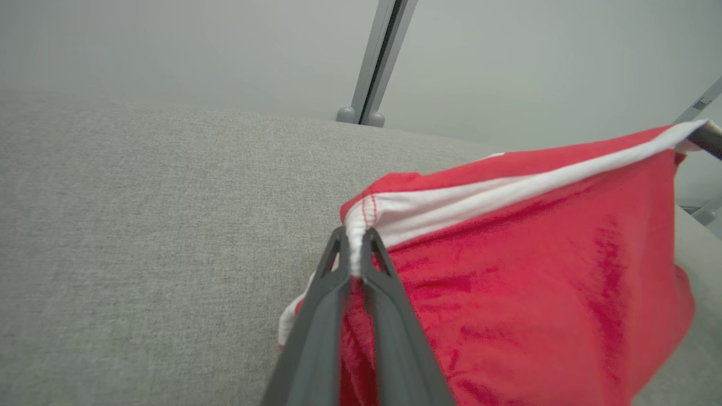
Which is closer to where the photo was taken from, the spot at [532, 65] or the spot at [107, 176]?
The spot at [107, 176]

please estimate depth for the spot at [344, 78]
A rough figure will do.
57 cm

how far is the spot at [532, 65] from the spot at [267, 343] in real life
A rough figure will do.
77 cm

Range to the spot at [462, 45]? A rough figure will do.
56 cm

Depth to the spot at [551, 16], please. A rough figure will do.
54 cm

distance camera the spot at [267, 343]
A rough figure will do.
12 cm

